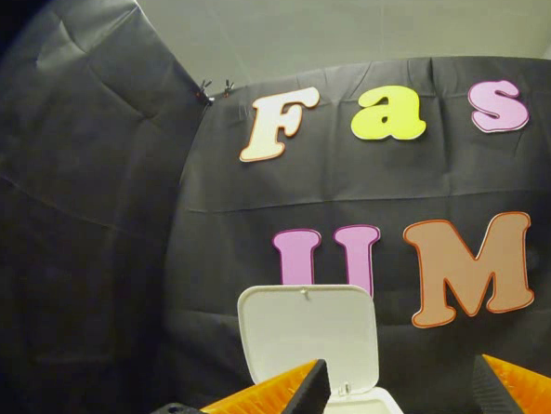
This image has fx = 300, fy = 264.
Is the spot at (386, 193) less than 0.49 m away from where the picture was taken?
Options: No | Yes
No
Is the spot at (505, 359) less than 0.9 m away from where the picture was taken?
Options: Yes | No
Yes
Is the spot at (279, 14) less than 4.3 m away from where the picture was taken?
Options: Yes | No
Yes
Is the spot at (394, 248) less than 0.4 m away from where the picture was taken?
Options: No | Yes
No
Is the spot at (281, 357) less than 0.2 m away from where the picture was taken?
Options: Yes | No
No
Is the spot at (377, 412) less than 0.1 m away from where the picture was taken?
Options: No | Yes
No
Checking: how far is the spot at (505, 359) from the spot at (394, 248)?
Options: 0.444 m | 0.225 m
0.444 m
